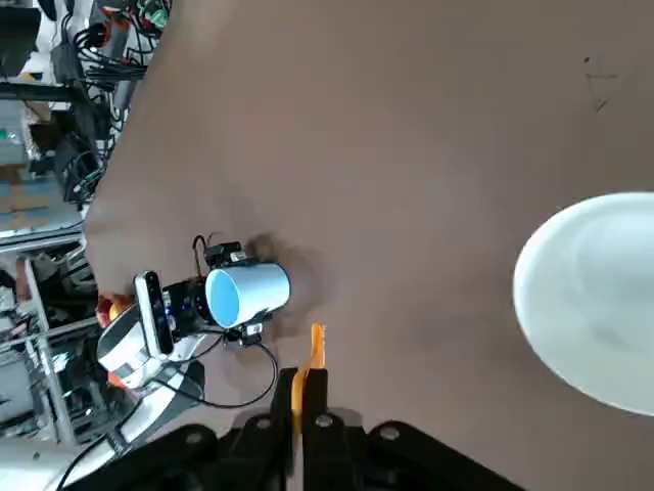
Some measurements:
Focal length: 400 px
Operator: What's the camera depth reading for the point at (169, 69)? Measure in millimetres. Use a full sentence.
Robot: Relative to the camera, the point at (169, 69) sits at a depth of 638 millimetres.
Operator: How much more distant than the point at (243, 286) is the point at (110, 224)? Measure in millimetres. Use a full sentence.
Robot: Measured from the camera, the point at (110, 224) sits behind the point at (243, 286) by 626 millimetres.
Operator: Report the depth difference of the point at (92, 17) with respect to the point at (120, 375). Measure in millimetres. Use a full sentence.
Robot: The point at (92, 17) sits deeper in the scene than the point at (120, 375), by 199 millimetres.
Operator: Estimate the camera's range to the point at (579, 330). Measure in millimetres. Use a full sentence.
Robot: The camera is separated from the point at (579, 330) by 248 millimetres.
Operator: Can you tell how far the point at (408, 335) is from the camera? Measure in millimetres. Use a full sentence.
Robot: From the viewpoint of this photo, the point at (408, 335) is 384 millimetres away.
Operator: So how far is the point at (579, 330) from the point at (120, 375)? Measure in millimetres. Use a full sentence.
Robot: The distance separating the point at (579, 330) and the point at (120, 375) is roughly 619 millimetres.
